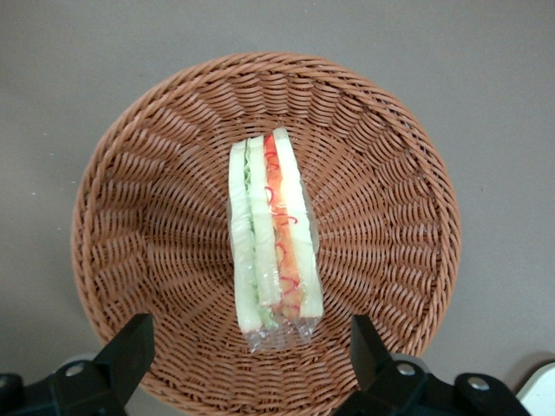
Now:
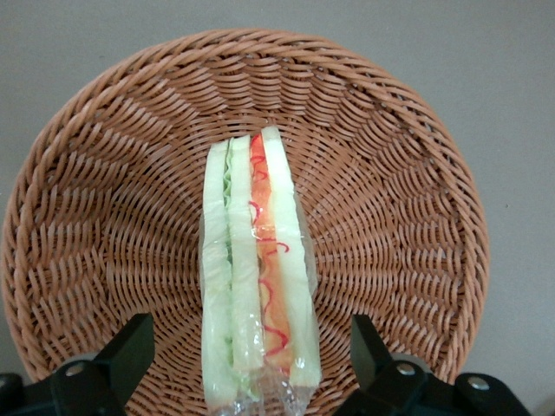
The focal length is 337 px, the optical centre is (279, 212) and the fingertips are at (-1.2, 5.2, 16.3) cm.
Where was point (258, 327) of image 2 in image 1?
[276, 273]
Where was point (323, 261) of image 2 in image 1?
[325, 237]
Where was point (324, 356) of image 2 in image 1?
[329, 319]
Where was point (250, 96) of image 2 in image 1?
[262, 104]
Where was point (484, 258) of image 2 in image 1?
[456, 230]
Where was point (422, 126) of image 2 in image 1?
[402, 124]
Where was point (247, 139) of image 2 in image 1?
[261, 139]
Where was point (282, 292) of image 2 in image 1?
[293, 251]
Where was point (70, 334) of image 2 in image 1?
[123, 299]
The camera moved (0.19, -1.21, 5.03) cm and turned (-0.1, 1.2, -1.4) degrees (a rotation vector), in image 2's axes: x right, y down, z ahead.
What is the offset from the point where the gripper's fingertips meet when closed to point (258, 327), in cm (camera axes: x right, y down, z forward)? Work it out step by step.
Match in image 1: (276, 273)
Lens distortion: small
Without the rotation = (276, 273) rotated by (0.1, -1.2, 1.4) degrees = (267, 272)
Parallax in y = 272 - 327 = -55 px
Pixels from centre = 272 - 212 = 60 px
Depth = (focal length × move down - pixels from centre × move ahead) / parallax = (337 × (-1.21) - 60 × 5.03) / (-55) = (-407.77 - 301.8) / (-55) = -709.57 / (-55) = 12.9 cm
Right of the camera = (x - centre x) × depth / focal length = (258 - 279) × 12.9 / 337 = -0.8 cm
Down from the camera = (y - centre y) × depth / focal length = (327 - 212) × 12.9 / 337 = 4.4 cm
Offset = (right, down, depth) - fingertips = (-0.8, 4.4, 12.9) - (-1.2, 5.2, 16.3) = (0.4, -0.8, -3.4) cm
Would the fingertips close on that exact spot? maybe
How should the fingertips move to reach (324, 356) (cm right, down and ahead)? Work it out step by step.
Match in image 1: (329, 319)
Lens distortion: small
Without the rotation = (329, 319) rotated by (0.1, -1.2, 1.4) degrees = (319, 319)
Parallax in y = 319 - 356 = -37 px
Pixels from centre = 319 - 212 = 107 px
Depth = (focal length × move down - pixels from centre × move ahead) / parallax = (337 × (-1.21) - 107 × 5.03) / (-37) = (-407.77 - 538.21) / (-37) = -945.98 / (-37) = 25.6 cm
Right of the camera = (x - centre x) × depth / focal length = (324 - 279) × 25.6 / 337 = 3.4 cm
Down from the camera = (y - centre y) × depth / focal length = (356 - 212) × 25.6 / 337 = 10.9 cm
Offset = (right, down, depth) - fingertips = (3.4, 10.9, 25.6) - (-1.2, 5.2, 16.3) = (4.6, 5.7, 9.3) cm
Would the fingertips close on that exact spot? no
